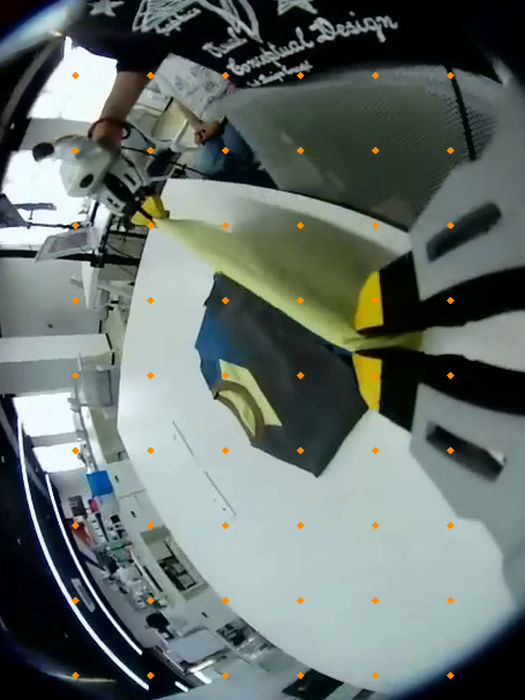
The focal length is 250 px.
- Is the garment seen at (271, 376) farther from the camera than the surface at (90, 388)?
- No
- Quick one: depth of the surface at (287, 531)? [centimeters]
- Roughly 35.0 cm
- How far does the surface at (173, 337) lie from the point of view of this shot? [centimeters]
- Roughly 55.2 cm
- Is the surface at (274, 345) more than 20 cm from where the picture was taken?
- Yes
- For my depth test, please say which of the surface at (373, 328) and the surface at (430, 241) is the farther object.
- The surface at (373, 328)
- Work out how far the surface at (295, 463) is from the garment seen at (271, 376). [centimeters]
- Roughly 13.7 cm
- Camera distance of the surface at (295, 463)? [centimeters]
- Roughly 33.2 cm
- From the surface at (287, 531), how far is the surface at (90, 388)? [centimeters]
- Roughly 285.4 cm
